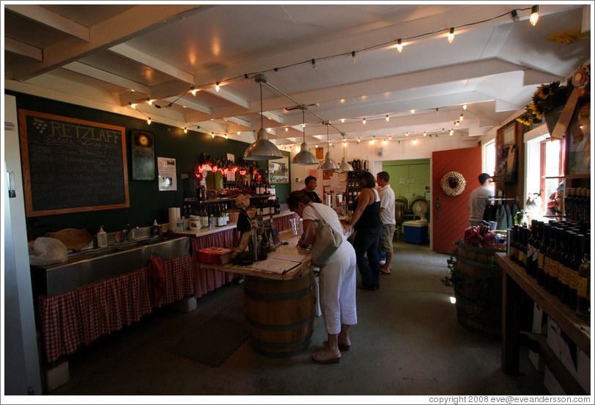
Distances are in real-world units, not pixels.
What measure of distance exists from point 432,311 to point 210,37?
4.01 m

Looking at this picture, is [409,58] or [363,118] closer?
[409,58]

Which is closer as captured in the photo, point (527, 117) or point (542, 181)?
point (527, 117)

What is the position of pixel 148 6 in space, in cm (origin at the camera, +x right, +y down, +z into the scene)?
(-107, -140, 191)

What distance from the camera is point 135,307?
3031mm

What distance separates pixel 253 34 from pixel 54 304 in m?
3.02

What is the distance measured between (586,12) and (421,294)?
339cm

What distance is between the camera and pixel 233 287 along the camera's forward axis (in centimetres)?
445

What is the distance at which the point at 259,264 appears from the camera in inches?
93.7

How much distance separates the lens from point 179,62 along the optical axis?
2.99m

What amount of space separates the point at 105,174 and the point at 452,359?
4.48m

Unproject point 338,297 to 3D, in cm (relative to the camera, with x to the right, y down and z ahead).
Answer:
(37, 87, 243)

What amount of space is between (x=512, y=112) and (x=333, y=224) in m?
4.03

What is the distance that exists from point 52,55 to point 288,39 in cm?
218

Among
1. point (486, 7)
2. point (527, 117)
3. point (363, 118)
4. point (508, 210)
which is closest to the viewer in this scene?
point (486, 7)

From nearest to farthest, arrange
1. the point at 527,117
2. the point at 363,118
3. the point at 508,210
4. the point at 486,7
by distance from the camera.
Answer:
the point at 486,7, the point at 527,117, the point at 508,210, the point at 363,118

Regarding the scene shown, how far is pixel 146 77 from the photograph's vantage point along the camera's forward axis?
3266mm

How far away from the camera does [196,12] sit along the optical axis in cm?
175

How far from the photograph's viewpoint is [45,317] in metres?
2.28

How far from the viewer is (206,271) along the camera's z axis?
13.0 feet

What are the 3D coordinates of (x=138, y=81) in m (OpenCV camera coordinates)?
(-2.04, -1.55, 3.42)

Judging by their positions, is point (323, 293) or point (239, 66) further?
point (239, 66)

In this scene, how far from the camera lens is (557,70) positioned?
2.69 meters
